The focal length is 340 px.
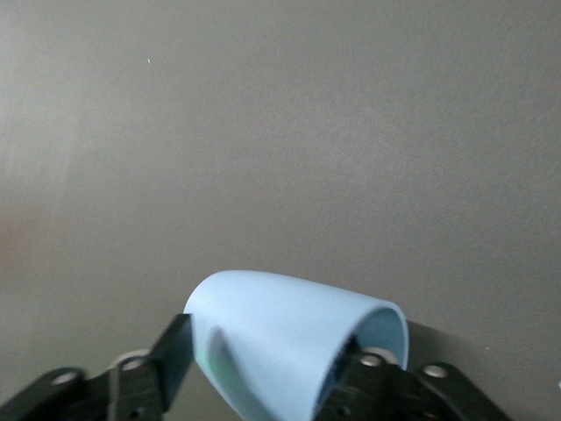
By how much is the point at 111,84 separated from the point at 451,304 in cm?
42.1

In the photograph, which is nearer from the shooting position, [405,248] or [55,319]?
[405,248]

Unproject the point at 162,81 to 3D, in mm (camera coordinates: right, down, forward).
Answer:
(-121, -134, 340)

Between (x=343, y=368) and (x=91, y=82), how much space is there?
470 millimetres

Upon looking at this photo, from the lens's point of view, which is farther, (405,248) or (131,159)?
(131,159)

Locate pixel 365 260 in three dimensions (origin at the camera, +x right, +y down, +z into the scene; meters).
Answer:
(0.047, 0.026, 0.191)

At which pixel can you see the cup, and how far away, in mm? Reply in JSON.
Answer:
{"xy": [280, 343], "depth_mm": 136}

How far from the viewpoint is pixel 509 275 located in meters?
0.152

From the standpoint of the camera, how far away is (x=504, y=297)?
15.2cm

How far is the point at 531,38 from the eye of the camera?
16.1cm

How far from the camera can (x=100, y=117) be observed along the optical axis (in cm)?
40.5

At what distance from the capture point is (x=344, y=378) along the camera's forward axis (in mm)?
104

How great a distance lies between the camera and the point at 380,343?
16.4 centimetres

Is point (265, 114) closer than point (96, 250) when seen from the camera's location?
Yes

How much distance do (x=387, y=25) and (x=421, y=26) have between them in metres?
0.022

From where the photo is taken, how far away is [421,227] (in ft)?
0.580

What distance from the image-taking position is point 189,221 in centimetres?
28.3

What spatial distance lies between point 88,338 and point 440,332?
1.123ft
